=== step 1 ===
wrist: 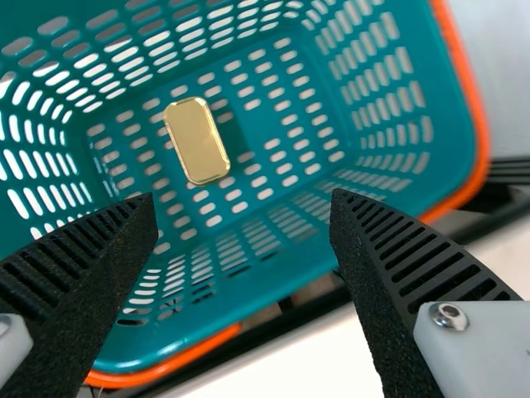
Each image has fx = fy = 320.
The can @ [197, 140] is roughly 2.0 inches across.
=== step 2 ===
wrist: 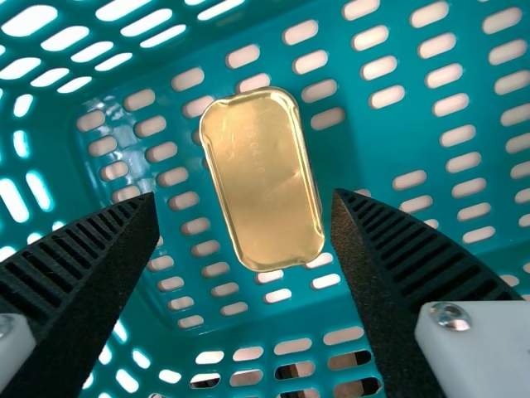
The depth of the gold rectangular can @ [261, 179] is 6.6 inches.
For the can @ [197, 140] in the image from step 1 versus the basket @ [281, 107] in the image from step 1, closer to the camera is the can.
